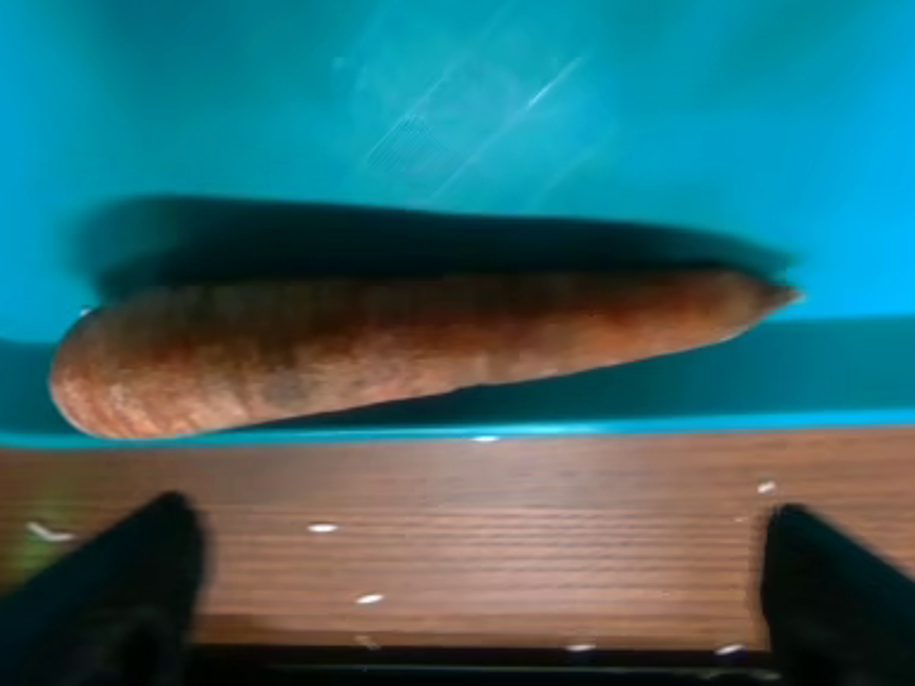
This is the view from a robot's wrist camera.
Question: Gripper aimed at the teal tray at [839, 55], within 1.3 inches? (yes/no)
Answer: no

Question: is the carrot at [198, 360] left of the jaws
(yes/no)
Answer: yes

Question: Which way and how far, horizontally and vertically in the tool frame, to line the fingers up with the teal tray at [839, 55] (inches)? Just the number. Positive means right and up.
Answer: (2.1, 1.9)

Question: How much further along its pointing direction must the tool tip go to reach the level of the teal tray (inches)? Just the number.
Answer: 1.7

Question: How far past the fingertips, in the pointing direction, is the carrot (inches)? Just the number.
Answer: 1.3

